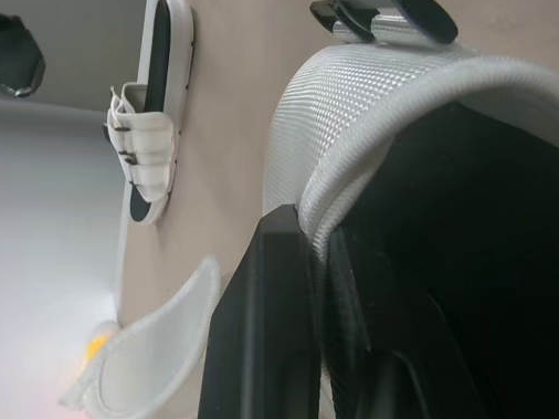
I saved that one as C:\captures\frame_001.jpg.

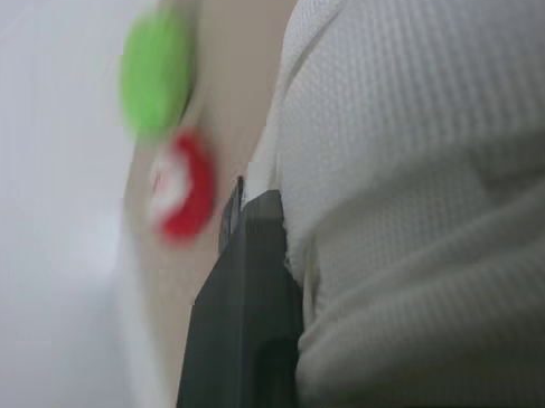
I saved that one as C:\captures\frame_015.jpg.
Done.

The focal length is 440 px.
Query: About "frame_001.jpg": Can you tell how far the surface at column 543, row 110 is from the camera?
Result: Judging by eye, the surface at column 543, row 110 is 0.070 meters from the camera.
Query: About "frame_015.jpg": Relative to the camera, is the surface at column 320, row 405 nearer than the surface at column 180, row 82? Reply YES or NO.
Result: YES.
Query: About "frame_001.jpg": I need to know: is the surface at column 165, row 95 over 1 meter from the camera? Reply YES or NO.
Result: NO.
